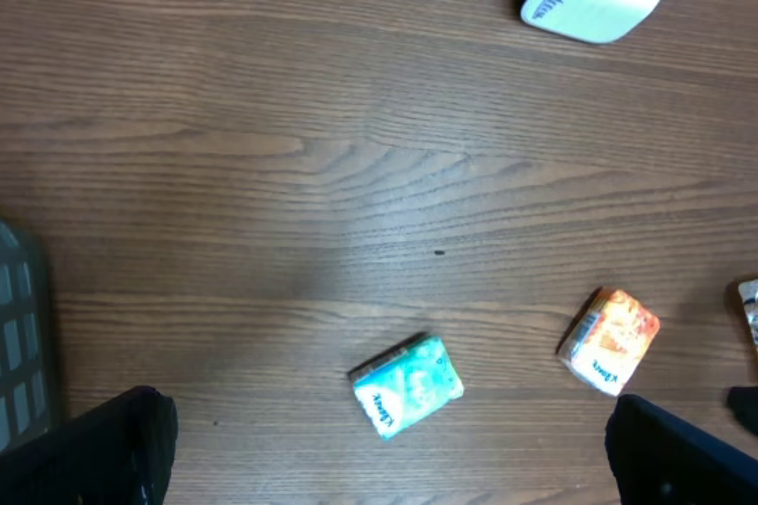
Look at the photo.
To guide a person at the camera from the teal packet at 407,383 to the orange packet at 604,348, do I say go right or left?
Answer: Right
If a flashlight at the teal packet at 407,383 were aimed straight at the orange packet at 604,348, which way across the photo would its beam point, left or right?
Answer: Right
